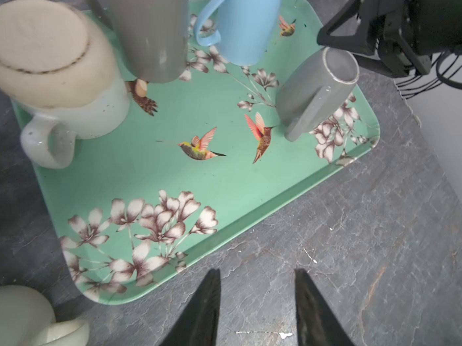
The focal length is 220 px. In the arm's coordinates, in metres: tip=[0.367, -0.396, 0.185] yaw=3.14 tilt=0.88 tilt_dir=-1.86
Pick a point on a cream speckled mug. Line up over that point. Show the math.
Cream speckled mug: pixel (46, 64)
Going straight down, the gripper lands at: (207, 257)
Offset right in the picture ≈ -0.138 m
Offset up in the picture ≈ 0.130 m
Picture right, in the arm's axes = (cos(yaw), sin(yaw)) = (cos(3.14), sin(3.14)) = (-1.000, 0.002)
Picture up, in the arm's axes = (-sin(yaw), cos(yaw)) = (-0.002, -1.000)
Move = offset right × picture right + offset up × picture up = -0.138 × (-1.000, 0.002) + 0.130 × (-0.002, -1.000) = (0.138, -0.130) m
Goal = tip + move = (0.367, -0.396) + (0.138, -0.130) = (0.505, -0.526) m
Length of the move = √(0.138² + (-0.130)²) = 0.190 m
Lined up before moving (within 0.02 m)? 0.190 ≥ 0.02, so no
